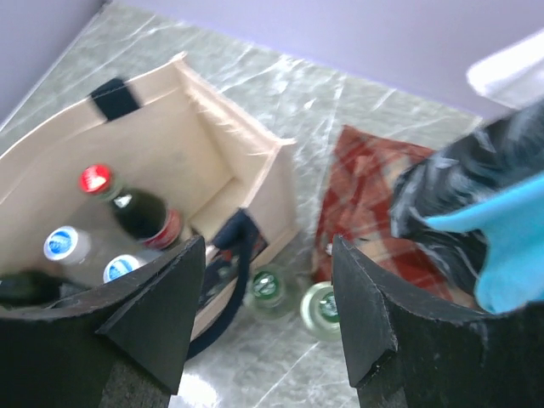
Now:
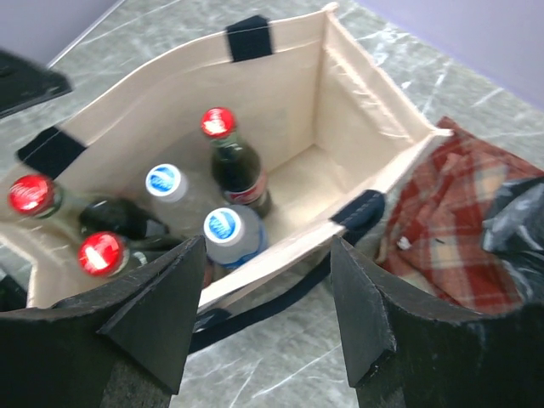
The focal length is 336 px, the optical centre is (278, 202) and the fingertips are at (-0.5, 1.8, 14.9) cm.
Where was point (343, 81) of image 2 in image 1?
[209, 116]
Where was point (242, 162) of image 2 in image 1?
[142, 209]
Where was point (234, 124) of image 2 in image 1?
[112, 176]
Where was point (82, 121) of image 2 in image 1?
out of view
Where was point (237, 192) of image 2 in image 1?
[149, 238]
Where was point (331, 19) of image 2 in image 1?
[180, 67]
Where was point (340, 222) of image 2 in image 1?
[213, 242]
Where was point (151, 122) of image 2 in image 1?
[46, 192]
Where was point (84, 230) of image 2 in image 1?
out of view
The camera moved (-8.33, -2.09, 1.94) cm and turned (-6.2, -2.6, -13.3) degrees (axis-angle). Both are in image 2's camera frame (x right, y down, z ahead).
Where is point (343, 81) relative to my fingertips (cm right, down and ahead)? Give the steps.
Same point in image 1: (209, 116)
Lens distortion: small
With the camera's turn undone = (209, 116) rotated by (6.2, 2.6, 13.3) degrees = (249, 65)
Disparity in x = 249 - 343 = -94 px
Pixels from centre = 249 - 278 = -29 px
Depth = (focal length * move right - pixels from centre * move ahead) / disparity = (336 * (-8.33) - (-29) * 1.94) / (-94) = (-2798.88 - (-56.26)) / (-94) = -2742.62 / (-94) = 29.2 cm
Right of the camera = (x - centre x) * depth / focal length = (343 - 278) * 29.2 / 336 = 5.6 cm
Down from the camera = (y - centre y) * depth / focal length = (81 - 202) * 29.2 / 336 = -10.5 cm
Offset = (right, down, depth) - fingertips = (5.6, -10.5, 29.2) - (-0.5, 1.8, 14.9) = (6.1, -12.3, 14.3) cm
Is that point where the fingertips would close? no
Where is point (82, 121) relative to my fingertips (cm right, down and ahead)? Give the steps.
Same point in image 1: out of view, so can't triangulate
Depth by eye ~ 26.0 cm
Right of the camera = (x - centre x) * depth / focal length = (82 - 278) * 26.0 / 336 = -15.2 cm
Down from the camera = (y - centre y) * depth / focal length = (121 - 202) * 26.0 / 336 = -6.3 cm
Offset = (right, down, depth) - fingertips = (-15.2, -6.3, 26.0) - (-0.5, 1.8, 14.9) = (-14.7, -8.1, 11.1) cm
Is that point where the fingertips would close? no
